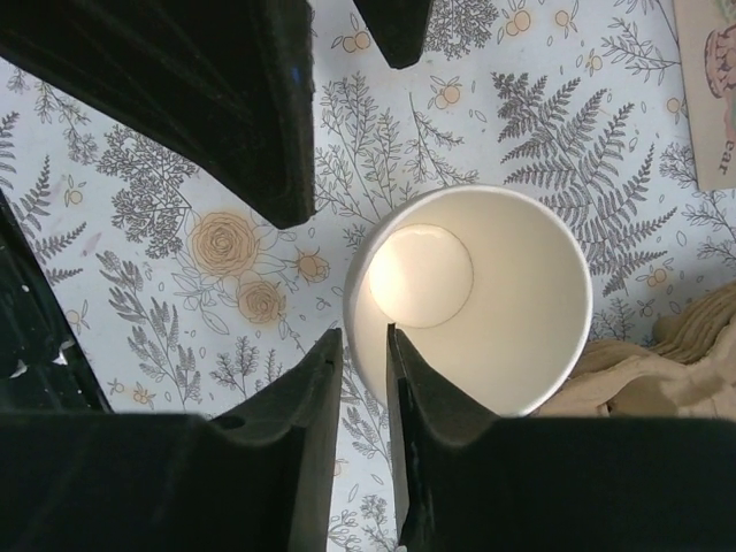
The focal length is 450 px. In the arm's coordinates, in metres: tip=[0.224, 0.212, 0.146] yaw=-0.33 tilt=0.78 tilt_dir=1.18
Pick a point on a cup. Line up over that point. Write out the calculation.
Cup: at (474, 269)
Spot straight below the gripper: (355, 291)
Gap right in the image ≈ 0.062 m
Gap up in the image ≈ 0.017 m
Image right, in the arm's axes = (cos(yaw), sin(yaw)) = (cos(-0.33), sin(-0.33)) = (0.946, -0.324)
Image up, in the arm's axes = (-sin(yaw), cos(yaw)) = (0.324, 0.946)
Move = gap right × image right + gap up × image up = 0.062 × (0.946, -0.324) + 0.017 × (0.324, 0.946) = (0.064, -0.004) m
Target = tip + move = (0.224, 0.212) + (0.064, -0.004) = (0.288, 0.208) m
Distance to move = √(0.064² + (-0.004)²) = 0.064 m
Lined up before moving (within 0.02 m)? 0.064 ≥ 0.02, so no
